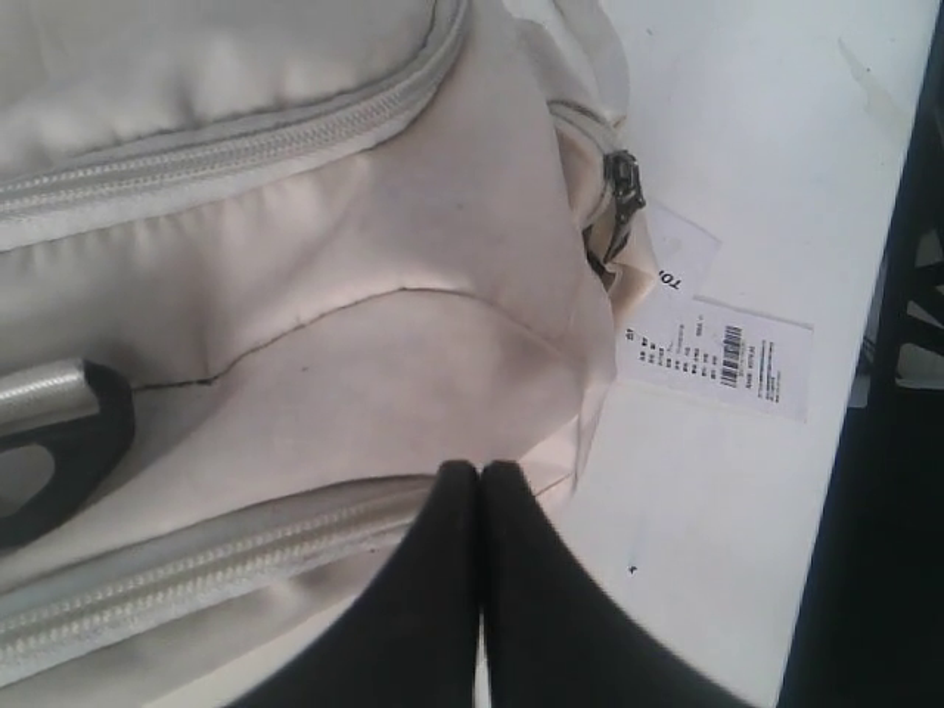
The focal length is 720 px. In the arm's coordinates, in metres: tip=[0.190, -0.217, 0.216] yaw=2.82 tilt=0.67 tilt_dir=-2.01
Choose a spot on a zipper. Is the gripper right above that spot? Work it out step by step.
Zipper: pixel (109, 598)
Where the gripper would land: (428, 537)
Gap right in the image ≈ -0.059 m
Gap up in the image ≈ -0.013 m
Image right, in the arm's axes = (cos(yaw), sin(yaw)) = (cos(2.82), sin(2.82)) = (-0.949, 0.316)
Image up, in the arm's axes = (-sin(yaw), cos(yaw)) = (-0.316, -0.949)
Move = gap right · image right + gap up · image up = -0.059 · (-0.949, 0.316) + (-0.013) · (-0.316, -0.949) = (0.060, -0.006) m
Goal = tip + move = (0.190, -0.217) + (0.060, -0.006) = (0.250, -0.223) m
Length of the move = √(0.060² + (-0.006)²) = 0.060 m
Lined up (within 0.02 m)? 0.060 ≥ 0.02, so no
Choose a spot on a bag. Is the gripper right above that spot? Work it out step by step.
Bag: pixel (332, 221)
Where the gripper would land: (428, 537)
Gap right in the image ≈ -0.028 m
Gap up in the image ≈ 0.056 m
Image right, in the arm's axes = (cos(yaw), sin(yaw)) = (cos(2.82), sin(2.82)) = (-0.949, 0.316)
Image up, in the arm's axes = (-sin(yaw), cos(yaw)) = (-0.316, -0.949)
Move = gap right · image right + gap up · image up = -0.028 · (-0.949, 0.316) + 0.056 · (-0.316, -0.949) = (0.009, -0.062) m
Goal = tip + move = (0.190, -0.217) + (0.009, -0.062) = (0.199, -0.279) m
Length of the move = √(0.009² + (-0.062)²) = 0.063 m
Lined up (within 0.02 m)? 0.063 ≥ 0.02, so no
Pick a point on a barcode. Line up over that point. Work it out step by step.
Barcode: pixel (732, 342)
Where the gripper would land: (428, 537)
Gap right in the image ≈ 0.146 m
Gap up in the image ≈ 0.092 m
Image right, in the arm's axes = (cos(yaw), sin(yaw)) = (cos(2.82), sin(2.82)) = (-0.949, 0.316)
Image up, in the arm's axes = (-sin(yaw), cos(yaw)) = (-0.316, -0.949)
Move = gap right · image right + gap up · image up = 0.146 · (-0.949, 0.316) + 0.092 · (-0.316, -0.949) = (-0.168, -0.041) m
Goal = tip + move = (0.190, -0.217) + (-0.168, -0.041) = (0.022, -0.258) m
Length of the move = √((-0.168)² + (-0.041)²) = 0.173 m
Already lined up (within 0.02 m)? 0.173 ≥ 0.02, so no
